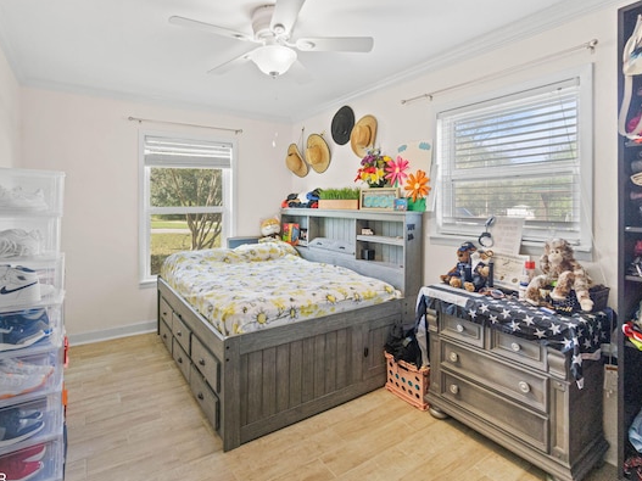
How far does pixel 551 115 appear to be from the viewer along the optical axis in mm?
2221

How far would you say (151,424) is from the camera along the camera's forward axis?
2.21m

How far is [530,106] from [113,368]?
3.69m

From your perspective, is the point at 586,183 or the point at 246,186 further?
the point at 246,186

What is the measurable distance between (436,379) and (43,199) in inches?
94.3

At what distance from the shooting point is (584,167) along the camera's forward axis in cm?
207

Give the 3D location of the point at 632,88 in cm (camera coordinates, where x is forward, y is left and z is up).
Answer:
(167, -141, 69)

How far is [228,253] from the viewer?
3.67 metres

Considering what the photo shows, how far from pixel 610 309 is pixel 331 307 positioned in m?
1.54

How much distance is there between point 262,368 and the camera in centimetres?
210

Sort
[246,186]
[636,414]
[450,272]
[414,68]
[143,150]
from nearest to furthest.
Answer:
[636,414], [450,272], [414,68], [143,150], [246,186]

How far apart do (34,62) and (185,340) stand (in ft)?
8.38

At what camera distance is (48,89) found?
325cm

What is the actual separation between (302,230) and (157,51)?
2339 millimetres

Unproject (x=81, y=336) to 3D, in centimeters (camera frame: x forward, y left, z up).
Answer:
(344, 239, -96)

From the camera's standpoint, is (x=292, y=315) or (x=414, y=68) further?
(x=414, y=68)

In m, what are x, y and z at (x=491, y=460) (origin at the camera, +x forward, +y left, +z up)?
(1.94, -0.92, -1.19)

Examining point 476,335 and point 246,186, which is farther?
point 246,186

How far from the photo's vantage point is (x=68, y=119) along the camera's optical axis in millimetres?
3361

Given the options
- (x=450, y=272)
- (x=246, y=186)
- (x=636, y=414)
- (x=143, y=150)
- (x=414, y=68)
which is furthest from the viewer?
(x=246, y=186)

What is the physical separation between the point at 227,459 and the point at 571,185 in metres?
2.50

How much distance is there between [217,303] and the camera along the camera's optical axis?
221 cm

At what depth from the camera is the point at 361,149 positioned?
3541 millimetres
